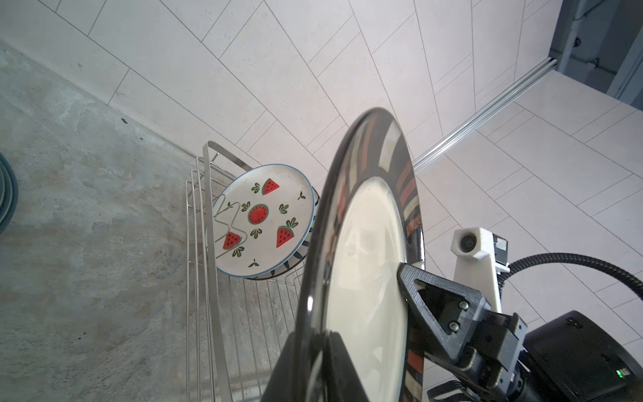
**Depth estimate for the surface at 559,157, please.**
26.3 inches.

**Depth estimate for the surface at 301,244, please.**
13.6 inches.

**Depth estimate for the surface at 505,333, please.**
7.2 inches.

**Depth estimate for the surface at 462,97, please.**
29.1 inches.

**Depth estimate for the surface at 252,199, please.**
16.4 inches.

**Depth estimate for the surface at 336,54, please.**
20.4 inches.

